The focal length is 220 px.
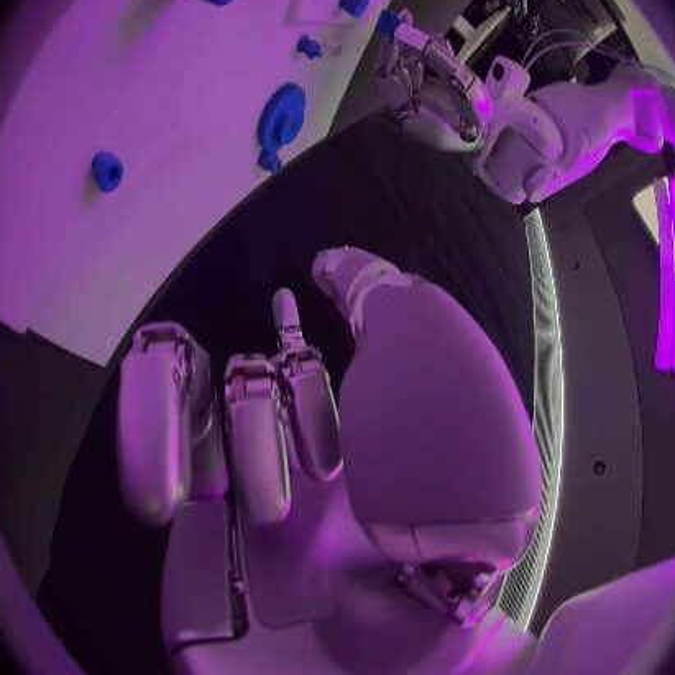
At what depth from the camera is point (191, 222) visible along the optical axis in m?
0.165

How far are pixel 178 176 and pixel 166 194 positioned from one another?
1.3 centimetres

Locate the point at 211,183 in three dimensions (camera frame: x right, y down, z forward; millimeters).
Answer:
(-111, -106, 157)

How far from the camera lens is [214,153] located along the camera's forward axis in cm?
13.6

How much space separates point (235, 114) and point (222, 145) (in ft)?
0.076

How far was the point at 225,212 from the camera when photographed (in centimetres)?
21.1

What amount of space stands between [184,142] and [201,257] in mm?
122

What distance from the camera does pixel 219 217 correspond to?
204 millimetres

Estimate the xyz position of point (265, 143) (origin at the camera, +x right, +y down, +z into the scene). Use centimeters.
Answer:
(-7.0, -14.5, 17.3)

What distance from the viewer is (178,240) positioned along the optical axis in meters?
0.162

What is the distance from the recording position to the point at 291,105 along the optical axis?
157 millimetres

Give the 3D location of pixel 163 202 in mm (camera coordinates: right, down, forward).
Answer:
(-124, -75, 118)

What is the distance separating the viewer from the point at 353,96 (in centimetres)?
27.2

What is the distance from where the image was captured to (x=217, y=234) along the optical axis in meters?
0.221

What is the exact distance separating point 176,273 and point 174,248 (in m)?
0.030

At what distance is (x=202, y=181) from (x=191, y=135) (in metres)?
0.045

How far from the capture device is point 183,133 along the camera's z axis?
9.7cm
